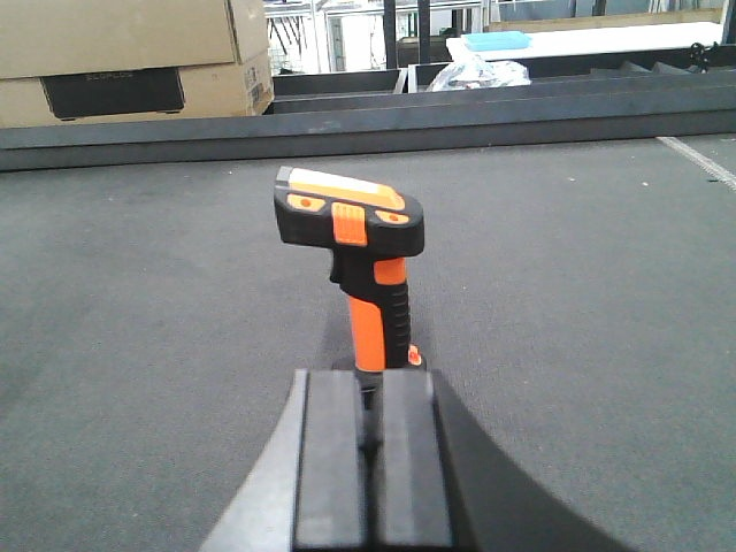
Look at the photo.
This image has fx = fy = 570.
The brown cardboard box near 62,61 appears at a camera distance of 39 inches.
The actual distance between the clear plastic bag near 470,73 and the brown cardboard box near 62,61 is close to 44 inches.
